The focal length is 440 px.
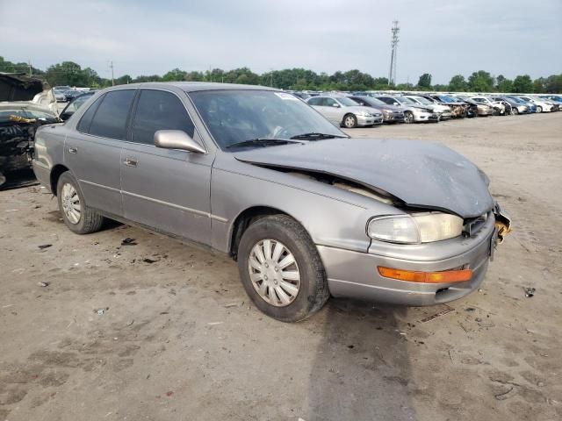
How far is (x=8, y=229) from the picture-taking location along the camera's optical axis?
5.28 meters

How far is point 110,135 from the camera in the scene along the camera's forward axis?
14.3ft

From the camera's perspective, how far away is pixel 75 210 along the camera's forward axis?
4934 mm

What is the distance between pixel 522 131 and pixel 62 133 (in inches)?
779

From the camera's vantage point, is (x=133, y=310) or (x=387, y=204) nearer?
(x=387, y=204)

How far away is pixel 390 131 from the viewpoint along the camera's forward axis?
18906mm

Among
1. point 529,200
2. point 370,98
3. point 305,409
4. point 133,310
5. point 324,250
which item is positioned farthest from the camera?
point 370,98

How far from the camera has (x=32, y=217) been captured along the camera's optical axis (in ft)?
19.0

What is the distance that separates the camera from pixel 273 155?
323cm

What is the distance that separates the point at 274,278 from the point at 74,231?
303cm

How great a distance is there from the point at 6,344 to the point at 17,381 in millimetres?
482

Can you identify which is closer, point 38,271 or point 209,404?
point 209,404

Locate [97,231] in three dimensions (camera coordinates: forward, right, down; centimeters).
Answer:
(504, -208, 23)

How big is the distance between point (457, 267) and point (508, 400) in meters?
0.77

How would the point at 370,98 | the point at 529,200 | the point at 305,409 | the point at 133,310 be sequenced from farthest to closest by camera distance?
1. the point at 370,98
2. the point at 529,200
3. the point at 133,310
4. the point at 305,409

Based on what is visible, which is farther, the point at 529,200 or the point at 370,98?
the point at 370,98

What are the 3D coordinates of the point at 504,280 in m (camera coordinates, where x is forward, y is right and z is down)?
(3.91, 1.97, 0.62)

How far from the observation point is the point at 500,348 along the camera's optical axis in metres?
2.87

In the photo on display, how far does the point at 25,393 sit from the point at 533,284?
12.7 ft

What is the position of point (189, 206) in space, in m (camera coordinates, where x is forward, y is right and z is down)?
(3.56, -0.74, -0.03)

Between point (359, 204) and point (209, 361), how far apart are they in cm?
133

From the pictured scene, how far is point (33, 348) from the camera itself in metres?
2.84

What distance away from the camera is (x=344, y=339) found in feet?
9.73
